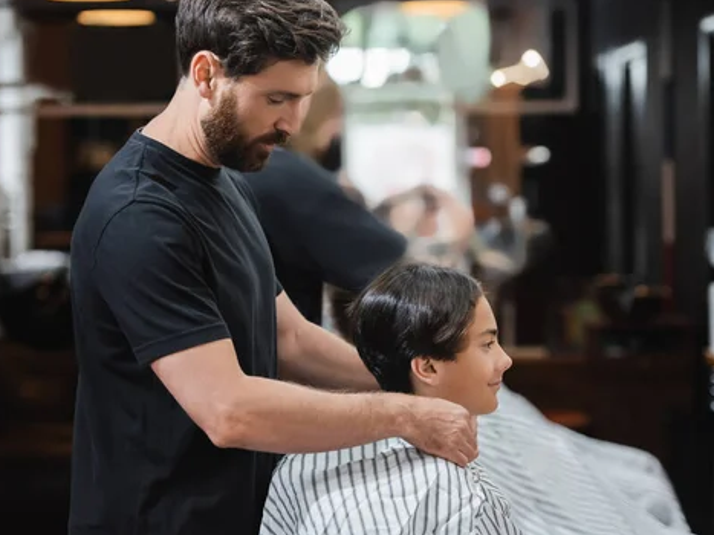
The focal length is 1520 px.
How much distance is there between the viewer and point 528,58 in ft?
16.1

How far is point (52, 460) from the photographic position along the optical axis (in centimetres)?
496

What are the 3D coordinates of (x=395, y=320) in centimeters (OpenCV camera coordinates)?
(5, 7, 206)

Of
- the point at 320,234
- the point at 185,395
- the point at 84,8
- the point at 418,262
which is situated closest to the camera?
the point at 185,395

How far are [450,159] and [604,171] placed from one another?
0.52 meters

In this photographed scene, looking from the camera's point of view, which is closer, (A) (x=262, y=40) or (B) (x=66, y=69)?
(A) (x=262, y=40)

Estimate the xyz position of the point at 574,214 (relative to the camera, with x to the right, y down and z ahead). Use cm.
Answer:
(71, -17, 496)

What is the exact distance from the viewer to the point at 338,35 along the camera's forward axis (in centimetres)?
194

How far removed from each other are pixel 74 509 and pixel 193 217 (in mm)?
425

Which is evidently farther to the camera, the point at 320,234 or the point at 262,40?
the point at 320,234

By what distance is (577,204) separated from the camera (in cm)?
496

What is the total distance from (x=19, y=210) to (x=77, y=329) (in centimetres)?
305

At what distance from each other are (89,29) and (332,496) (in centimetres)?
317

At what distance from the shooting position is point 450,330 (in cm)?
204

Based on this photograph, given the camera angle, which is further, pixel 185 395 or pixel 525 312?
pixel 525 312

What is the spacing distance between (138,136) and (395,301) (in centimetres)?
41

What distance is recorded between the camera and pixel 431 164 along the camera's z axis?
16.0 ft

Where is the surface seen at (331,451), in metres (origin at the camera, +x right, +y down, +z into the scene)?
(-0.03, 0.24, 1.98)

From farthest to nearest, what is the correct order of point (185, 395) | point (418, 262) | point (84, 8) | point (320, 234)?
point (84, 8)
point (320, 234)
point (418, 262)
point (185, 395)

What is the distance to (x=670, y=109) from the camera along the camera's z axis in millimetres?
4965

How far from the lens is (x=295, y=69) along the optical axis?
6.16ft

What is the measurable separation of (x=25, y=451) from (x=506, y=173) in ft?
5.91

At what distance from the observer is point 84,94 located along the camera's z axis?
4850mm
